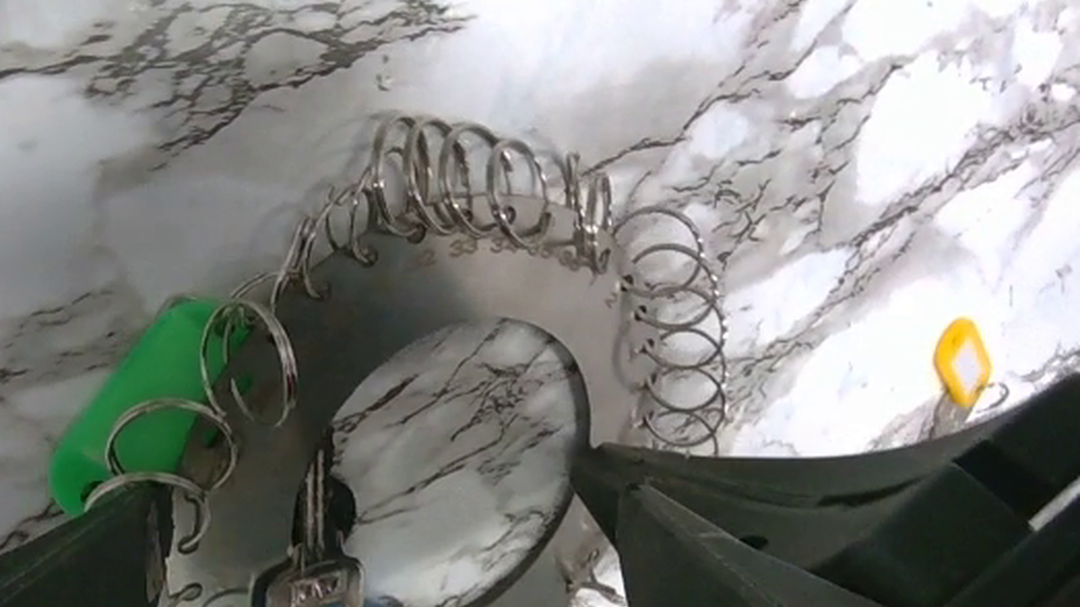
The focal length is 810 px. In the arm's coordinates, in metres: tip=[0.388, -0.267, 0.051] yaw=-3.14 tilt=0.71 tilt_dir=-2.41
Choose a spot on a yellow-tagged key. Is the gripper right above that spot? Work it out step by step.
Yellow-tagged key: pixel (963, 364)
Where the gripper would land: (326, 446)
Gap right in the image ≈ 0.279 m
Gap up in the image ≈ -0.042 m, ignoring height (the point only appears above the landing spot because of the viewpoint)
Image right, in the arm's axes = (cos(yaw), sin(yaw)) = (cos(-3.14), sin(-3.14)) = (-1.000, -0.002)
Image up, in the arm's axes = (-sin(yaw), cos(yaw)) = (0.002, -1.000)
Move = gap right × image right + gap up × image up = 0.279 × (-1.000, -0.002) + (-0.042) × (0.002, -1.000) = (-0.279, 0.041) m
Goal = tip + move = (0.388, -0.267) + (-0.279, 0.041) = (0.109, -0.226) m
Distance to move = √((-0.279)² + 0.041²) = 0.282 m
Lined up (within 0.02 m)? 0.282 ≥ 0.02, so no
